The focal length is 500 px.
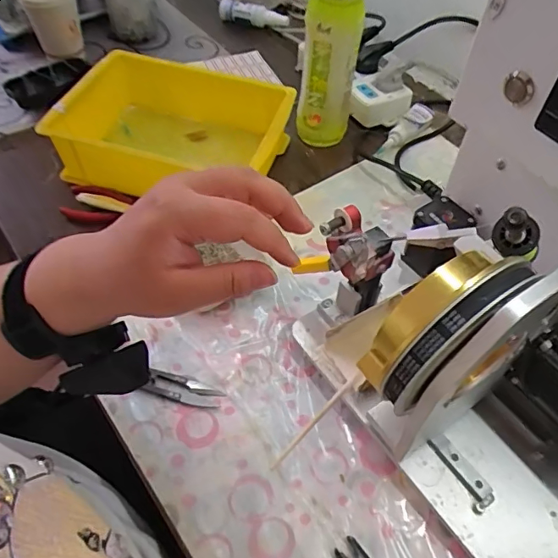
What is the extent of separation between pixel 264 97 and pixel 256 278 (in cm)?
42.2

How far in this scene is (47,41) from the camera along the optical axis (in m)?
0.73

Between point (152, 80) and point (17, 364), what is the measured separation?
0.43 meters

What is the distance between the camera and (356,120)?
66.4cm

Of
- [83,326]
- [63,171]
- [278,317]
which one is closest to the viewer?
[83,326]

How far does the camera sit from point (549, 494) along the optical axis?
1.240 feet

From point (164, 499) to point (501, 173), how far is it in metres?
0.37

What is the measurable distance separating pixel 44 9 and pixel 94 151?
0.28 metres

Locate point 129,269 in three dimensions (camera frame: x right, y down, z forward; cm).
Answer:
(-7.7, -0.5, 26.3)

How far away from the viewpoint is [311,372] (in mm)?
456

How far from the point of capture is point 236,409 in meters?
0.43

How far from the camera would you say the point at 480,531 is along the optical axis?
1.181 feet

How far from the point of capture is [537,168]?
1.245ft

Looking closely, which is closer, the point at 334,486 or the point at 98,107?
the point at 334,486

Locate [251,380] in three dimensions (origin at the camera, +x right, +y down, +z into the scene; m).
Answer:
(-0.025, 0.091, 0.451)

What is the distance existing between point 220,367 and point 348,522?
16.9cm

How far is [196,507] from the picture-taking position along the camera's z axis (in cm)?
38.4

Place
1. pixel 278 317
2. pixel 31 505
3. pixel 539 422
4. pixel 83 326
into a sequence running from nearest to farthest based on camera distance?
pixel 31 505
pixel 83 326
pixel 539 422
pixel 278 317

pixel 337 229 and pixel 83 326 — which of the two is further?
pixel 337 229

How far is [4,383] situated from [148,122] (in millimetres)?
410

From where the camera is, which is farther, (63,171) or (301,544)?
(63,171)

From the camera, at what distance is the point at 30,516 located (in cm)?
26.4

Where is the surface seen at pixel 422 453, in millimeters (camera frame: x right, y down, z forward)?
(114, 138, 392)
